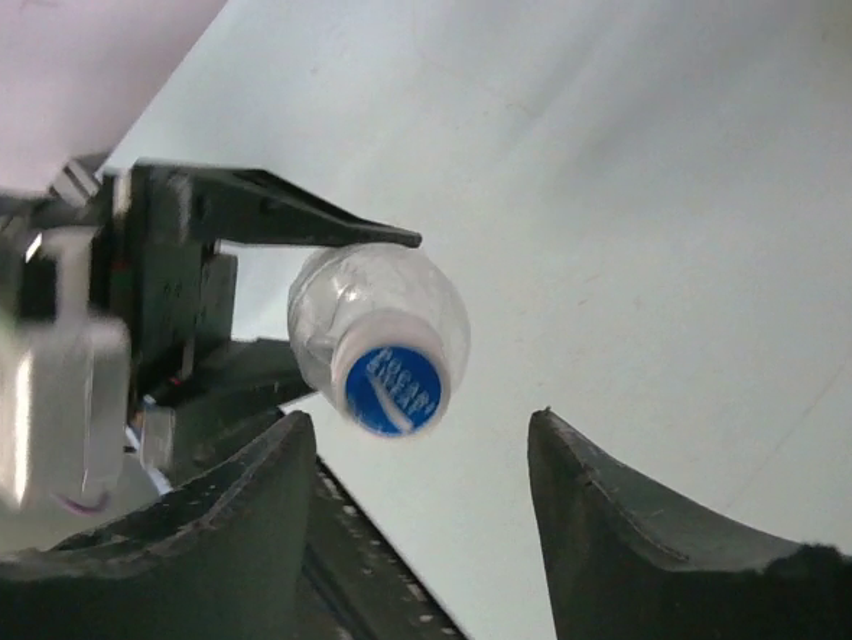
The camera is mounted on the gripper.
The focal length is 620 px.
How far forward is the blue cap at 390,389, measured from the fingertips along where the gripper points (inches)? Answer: 0.4 inches.
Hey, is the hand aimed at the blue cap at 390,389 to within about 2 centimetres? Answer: Yes.
